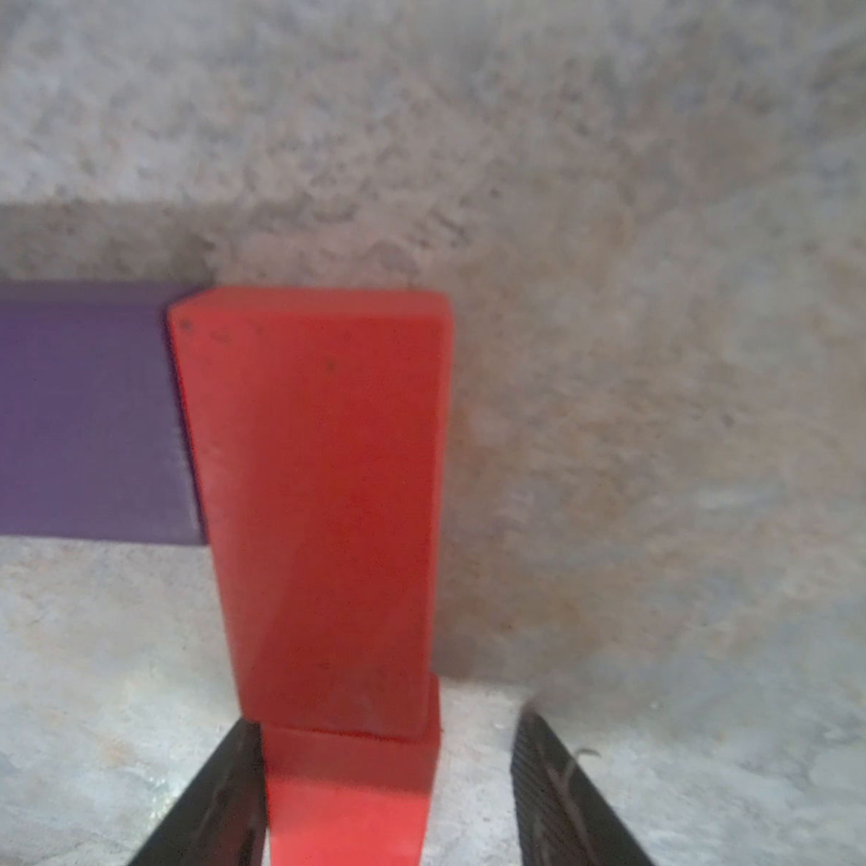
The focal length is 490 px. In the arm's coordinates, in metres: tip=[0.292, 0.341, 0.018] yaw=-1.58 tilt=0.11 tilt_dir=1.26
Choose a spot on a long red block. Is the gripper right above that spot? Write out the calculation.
Long red block: at (347, 783)
Where the gripper would land: (391, 731)
Offset right in the image: about -0.006 m
Offset up in the image: about 0.002 m
Image right, in the arm's axes = (cos(yaw), sin(yaw)) = (cos(-1.58), sin(-1.58)) = (-0.009, -1.000)
Image up, in the arm's axes = (-sin(yaw), cos(yaw)) = (1.000, -0.009)
Move = offset right * image right + offset up * image up = -0.006 * (-0.009, -1.000) + 0.002 * (1.000, -0.009) = (0.002, 0.006) m
New position = tip + move = (0.292, 0.341) + (0.002, 0.006) = (0.294, 0.347) m
Length of the move = sqrt(0.002^2 + 0.006^2) = 0.006 m
Lined up (within 0.02 m)? 0.006 < 0.02, so yes
